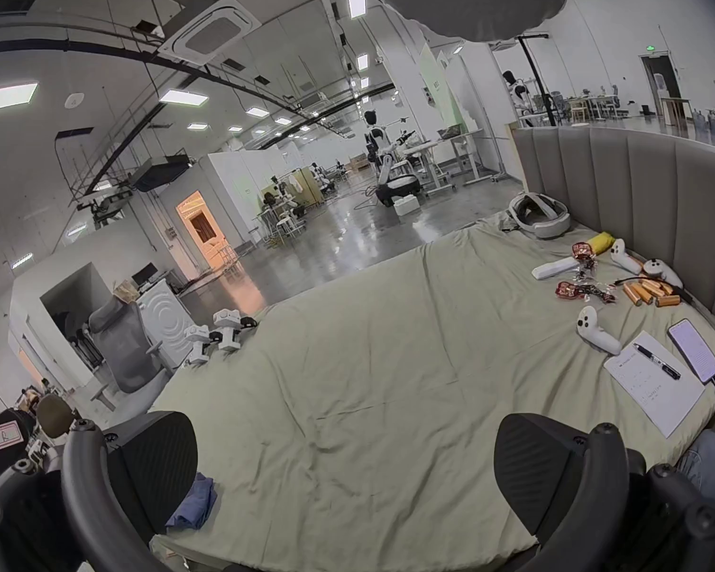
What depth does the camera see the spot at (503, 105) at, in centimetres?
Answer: About 211.2 centimetres from the camera.
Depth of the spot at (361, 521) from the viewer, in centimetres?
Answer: 34.1 centimetres.
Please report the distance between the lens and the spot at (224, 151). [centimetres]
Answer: I'd say 639.7 centimetres.
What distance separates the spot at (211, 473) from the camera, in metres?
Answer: I'd estimate 0.526 metres.
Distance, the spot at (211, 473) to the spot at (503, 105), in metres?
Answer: ~3.407 metres
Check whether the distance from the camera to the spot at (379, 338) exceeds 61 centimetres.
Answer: Yes.
